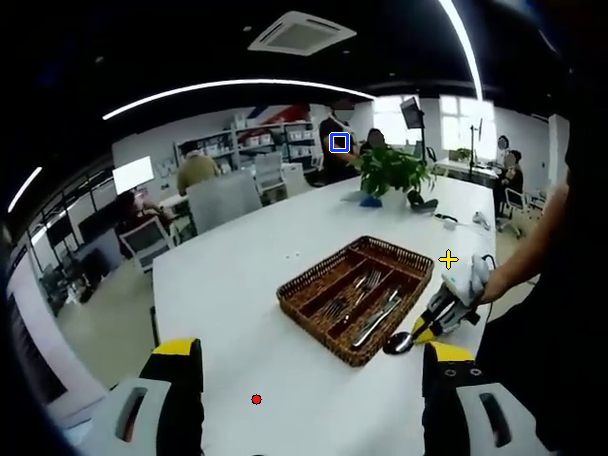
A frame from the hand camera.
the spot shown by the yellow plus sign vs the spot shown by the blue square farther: The spot shown by the blue square.
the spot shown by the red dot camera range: 27 cm.
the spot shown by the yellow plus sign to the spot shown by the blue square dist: 139 cm.
